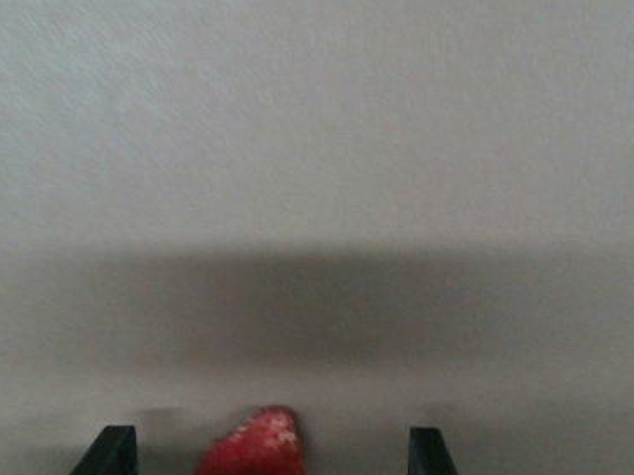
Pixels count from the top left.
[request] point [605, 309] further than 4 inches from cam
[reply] Yes
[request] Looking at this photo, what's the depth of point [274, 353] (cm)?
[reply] 17.7 centimeters
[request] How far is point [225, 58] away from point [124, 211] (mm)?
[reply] 47 millimeters
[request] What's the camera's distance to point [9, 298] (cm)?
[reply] 16.7 centimeters
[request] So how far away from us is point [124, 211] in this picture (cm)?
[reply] 16.9 centimeters
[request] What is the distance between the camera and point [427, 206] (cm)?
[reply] 17.8 centimeters
